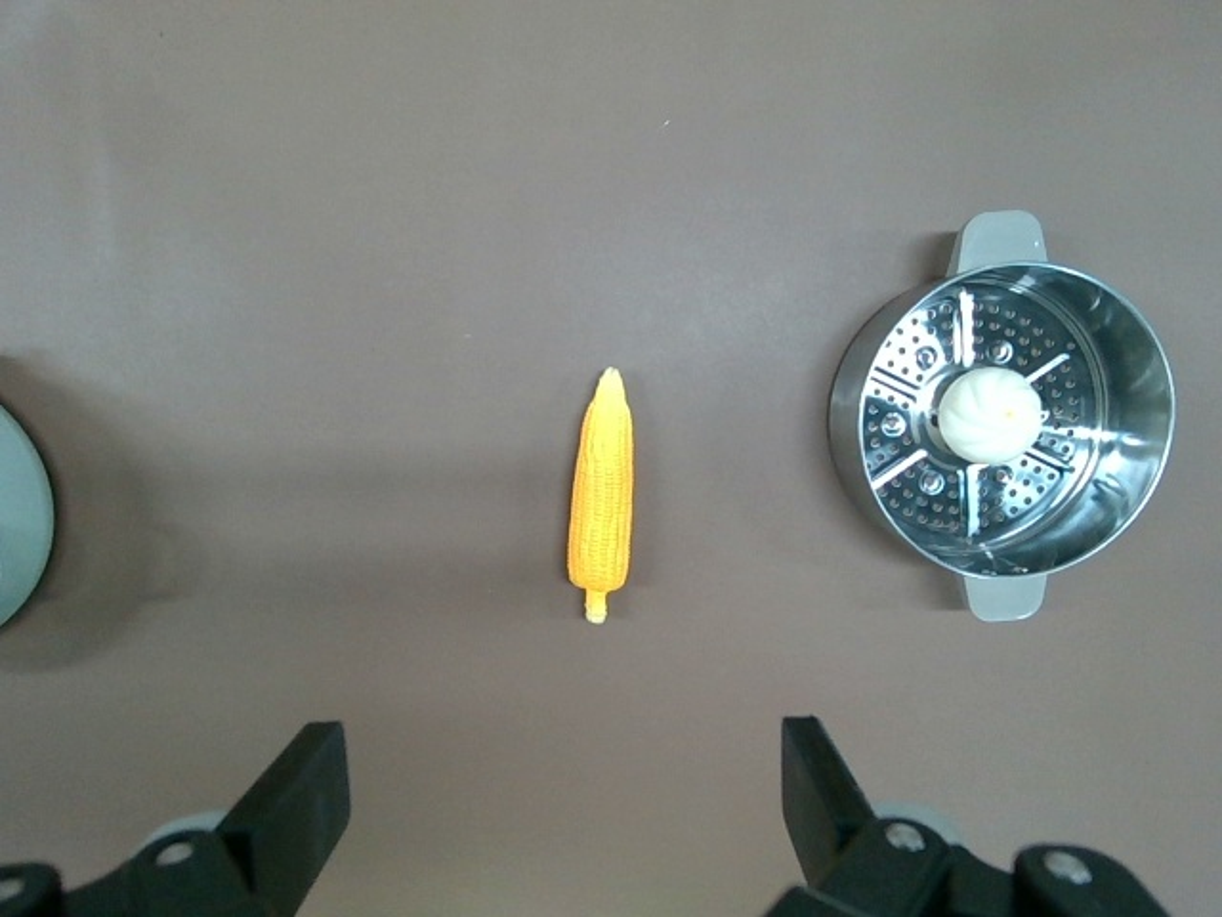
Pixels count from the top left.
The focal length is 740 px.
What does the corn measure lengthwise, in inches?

8.3 inches

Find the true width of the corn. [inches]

1.8 inches

